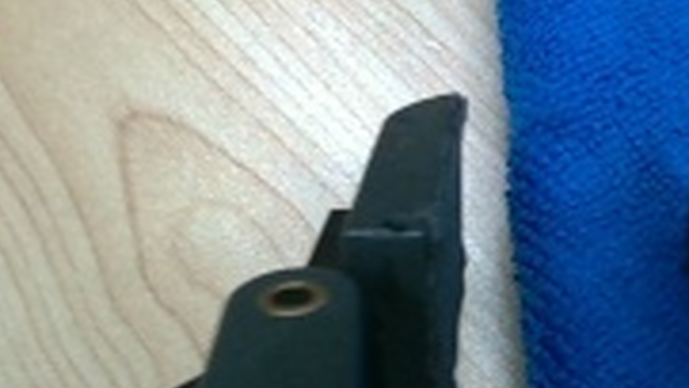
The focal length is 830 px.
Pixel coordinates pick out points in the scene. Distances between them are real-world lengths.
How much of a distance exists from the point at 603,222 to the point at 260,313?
0.152ft

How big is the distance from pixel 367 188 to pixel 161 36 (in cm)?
7.5

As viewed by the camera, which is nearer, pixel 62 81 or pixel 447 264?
pixel 447 264

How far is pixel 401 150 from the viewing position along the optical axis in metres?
0.089

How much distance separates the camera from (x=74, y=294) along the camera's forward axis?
0.411ft

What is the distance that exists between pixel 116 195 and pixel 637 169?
7.6 cm

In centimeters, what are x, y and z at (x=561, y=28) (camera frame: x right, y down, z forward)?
(3.2, -2.4, 11.7)

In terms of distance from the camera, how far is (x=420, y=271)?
74 mm

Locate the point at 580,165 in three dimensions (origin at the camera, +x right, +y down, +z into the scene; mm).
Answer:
(30, -3, 102)

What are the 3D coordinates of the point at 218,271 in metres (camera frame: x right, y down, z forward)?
(-0.017, 0.011, 0.124)

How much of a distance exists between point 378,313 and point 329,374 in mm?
14

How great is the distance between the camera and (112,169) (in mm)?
133

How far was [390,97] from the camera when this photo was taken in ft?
0.436

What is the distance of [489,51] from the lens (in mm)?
130

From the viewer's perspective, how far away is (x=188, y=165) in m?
0.132

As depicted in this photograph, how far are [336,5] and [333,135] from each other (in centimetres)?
2.5

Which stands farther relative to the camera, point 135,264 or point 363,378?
point 135,264

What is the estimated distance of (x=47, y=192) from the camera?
0.133m

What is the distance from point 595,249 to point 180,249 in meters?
0.061

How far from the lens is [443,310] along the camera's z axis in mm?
79
